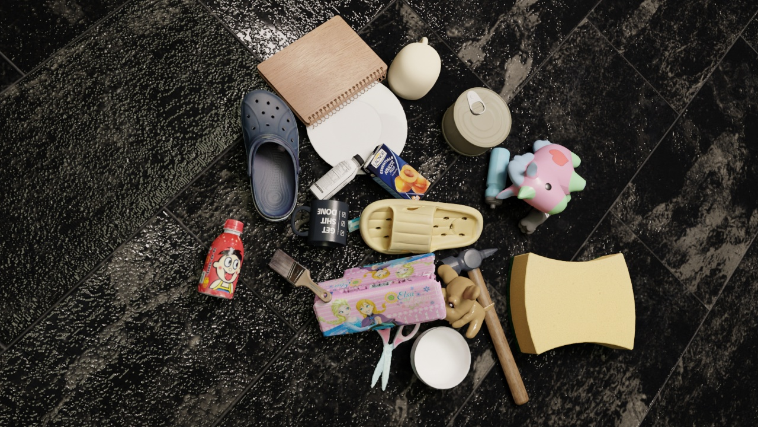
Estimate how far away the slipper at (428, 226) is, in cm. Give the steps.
Edge pixels: (359, 226), (483, 226)
Physical size across the view: about 23.9 cm
Size in the image = 483 - 359 = 124 px
Focal length: about 540 px
Distance from the camera = focal length * physical size / size in the image = 540 * 23.9 / 124 = 104.1 cm
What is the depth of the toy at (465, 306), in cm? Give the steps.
Edge pixels: (437, 268), (492, 309)
Physical size across the view: about 13.0 cm
Size in the image = sqrt((492 - 437)^2 + (309 - 268)^2) = 69 px
Distance from the camera = focal length * physical size / size in the image = 540 * 13.0 / 69 = 101.7 cm
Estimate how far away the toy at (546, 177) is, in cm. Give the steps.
Edge pixels: (507, 165), (584, 188)
Physical size across the view: about 16.6 cm
Size in the image = sqrt((584 - 507)^2 + (188 - 165)^2) = 80 px
Distance from the camera = focal length * physical size / size in the image = 540 * 16.6 / 80 = 112.0 cm
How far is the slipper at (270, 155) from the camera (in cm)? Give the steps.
Edge pixels: (264, 90), (281, 220)
Physical size across the view: about 24.4 cm
Size in the image = sqrt((281 - 264)^2 + (220 - 90)^2) = 131 px
Distance from the camera = focal length * physical size / size in the image = 540 * 24.4 / 131 = 100.6 cm
